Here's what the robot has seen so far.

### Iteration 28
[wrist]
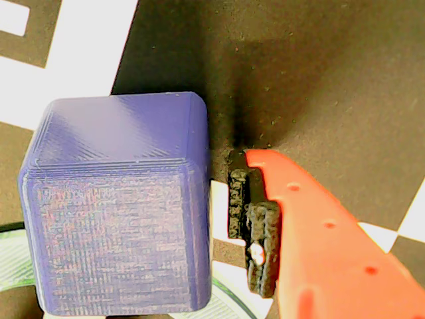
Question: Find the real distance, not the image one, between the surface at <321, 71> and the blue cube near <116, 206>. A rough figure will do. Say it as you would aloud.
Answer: Sixty-three millimetres

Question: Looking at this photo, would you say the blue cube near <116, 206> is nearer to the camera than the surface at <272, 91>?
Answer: Yes

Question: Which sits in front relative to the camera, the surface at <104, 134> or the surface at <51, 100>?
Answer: The surface at <104, 134>

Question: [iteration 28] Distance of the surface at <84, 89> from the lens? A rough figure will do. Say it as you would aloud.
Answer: One hundred seventeen millimetres


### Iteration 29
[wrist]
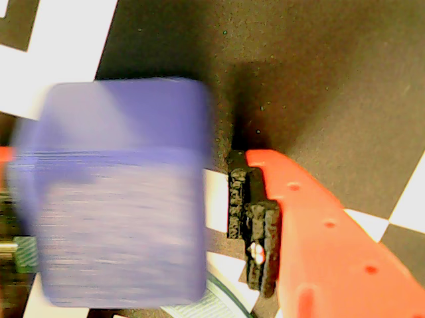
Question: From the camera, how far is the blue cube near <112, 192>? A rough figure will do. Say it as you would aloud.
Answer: Eighty-two millimetres

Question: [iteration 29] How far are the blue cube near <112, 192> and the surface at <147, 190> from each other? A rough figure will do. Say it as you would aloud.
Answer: Seven millimetres

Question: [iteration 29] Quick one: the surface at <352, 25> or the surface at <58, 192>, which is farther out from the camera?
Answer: The surface at <352, 25>

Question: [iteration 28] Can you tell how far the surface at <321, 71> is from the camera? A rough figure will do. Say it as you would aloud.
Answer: One hundred thirteen millimetres

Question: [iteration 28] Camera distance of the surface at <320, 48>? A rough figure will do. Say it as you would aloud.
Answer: One hundred eleven millimetres

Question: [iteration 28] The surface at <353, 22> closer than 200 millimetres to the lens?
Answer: Yes

